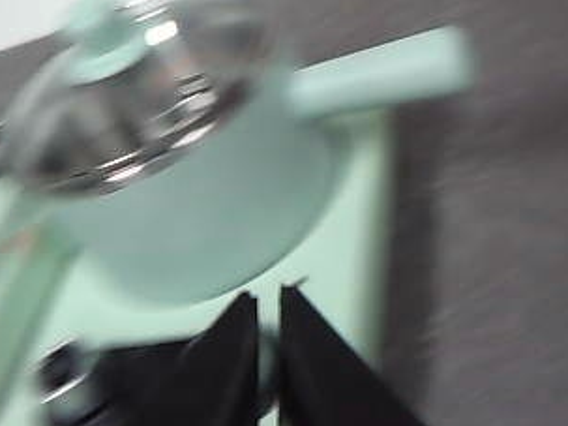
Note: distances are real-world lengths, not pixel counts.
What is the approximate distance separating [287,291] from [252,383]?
0.087 feet

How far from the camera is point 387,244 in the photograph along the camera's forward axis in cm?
46.9

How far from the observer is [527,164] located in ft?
1.528

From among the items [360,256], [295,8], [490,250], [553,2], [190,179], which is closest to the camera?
[190,179]

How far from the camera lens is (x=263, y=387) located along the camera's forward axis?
5.63 inches

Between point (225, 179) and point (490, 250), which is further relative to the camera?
point (490, 250)

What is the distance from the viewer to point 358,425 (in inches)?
3.40

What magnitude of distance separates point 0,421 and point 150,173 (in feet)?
0.487

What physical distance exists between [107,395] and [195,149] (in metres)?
0.122

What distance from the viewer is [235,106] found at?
0.368m

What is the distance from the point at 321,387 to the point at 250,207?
30.0 cm

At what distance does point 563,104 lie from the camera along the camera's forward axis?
48.8 centimetres

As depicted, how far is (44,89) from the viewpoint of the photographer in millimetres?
448

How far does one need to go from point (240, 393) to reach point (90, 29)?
322 mm

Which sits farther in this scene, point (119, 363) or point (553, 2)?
point (553, 2)

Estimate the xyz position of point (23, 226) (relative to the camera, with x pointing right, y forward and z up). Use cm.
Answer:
(-14.5, 47.2, -0.7)

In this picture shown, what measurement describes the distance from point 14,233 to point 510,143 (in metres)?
0.283

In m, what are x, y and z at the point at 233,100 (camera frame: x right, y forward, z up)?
(-0.022, 0.368, 0.049)

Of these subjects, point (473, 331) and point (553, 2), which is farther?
point (553, 2)

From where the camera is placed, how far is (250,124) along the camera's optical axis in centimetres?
37.6

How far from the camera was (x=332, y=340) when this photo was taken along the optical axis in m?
0.107

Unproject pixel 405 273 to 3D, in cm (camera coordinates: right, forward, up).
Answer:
(6.3, 44.9, -3.1)

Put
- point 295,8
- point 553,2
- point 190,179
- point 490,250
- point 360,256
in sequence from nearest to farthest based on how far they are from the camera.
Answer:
point 190,179, point 360,256, point 490,250, point 553,2, point 295,8
